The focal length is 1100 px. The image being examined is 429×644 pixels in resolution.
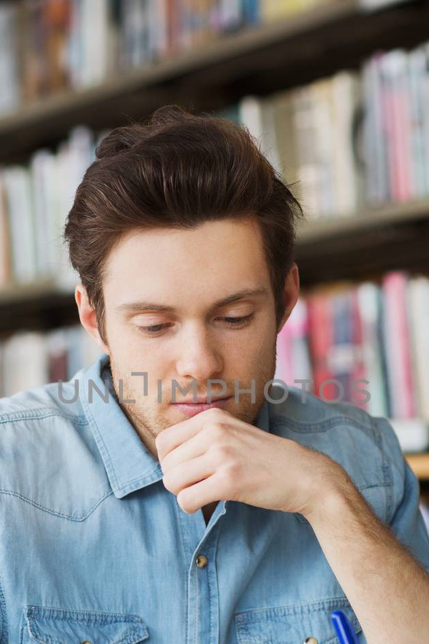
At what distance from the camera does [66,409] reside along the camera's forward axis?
51.0 inches

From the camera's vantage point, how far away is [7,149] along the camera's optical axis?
10.1ft

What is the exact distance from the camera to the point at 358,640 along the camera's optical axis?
1323 millimetres

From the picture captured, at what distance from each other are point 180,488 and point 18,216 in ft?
5.75

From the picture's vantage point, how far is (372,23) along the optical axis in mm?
2238

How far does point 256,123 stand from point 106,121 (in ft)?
2.06

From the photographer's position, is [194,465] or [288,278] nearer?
[194,465]

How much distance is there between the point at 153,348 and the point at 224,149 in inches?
10.7

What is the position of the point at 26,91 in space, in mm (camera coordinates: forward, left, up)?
(2806, 471, 577)

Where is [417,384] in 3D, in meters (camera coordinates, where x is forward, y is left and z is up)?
(2.03, -0.37, -0.11)

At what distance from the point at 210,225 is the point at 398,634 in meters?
0.48

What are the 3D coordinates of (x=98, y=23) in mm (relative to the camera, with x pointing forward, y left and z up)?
(2618, 270, 694)

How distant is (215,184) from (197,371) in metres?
0.22

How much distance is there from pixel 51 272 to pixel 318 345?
814 millimetres

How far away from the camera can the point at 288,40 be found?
90.4 inches

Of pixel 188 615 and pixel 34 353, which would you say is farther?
pixel 34 353

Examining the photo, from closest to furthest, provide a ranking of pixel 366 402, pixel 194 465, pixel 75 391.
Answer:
pixel 194 465, pixel 75 391, pixel 366 402

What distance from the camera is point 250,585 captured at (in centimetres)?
124

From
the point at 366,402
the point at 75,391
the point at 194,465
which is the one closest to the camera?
the point at 194,465

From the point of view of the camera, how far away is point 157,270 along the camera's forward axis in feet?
3.95

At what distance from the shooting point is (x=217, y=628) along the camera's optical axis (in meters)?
1.18

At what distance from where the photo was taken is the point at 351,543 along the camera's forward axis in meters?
1.14

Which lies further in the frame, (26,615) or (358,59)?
(358,59)
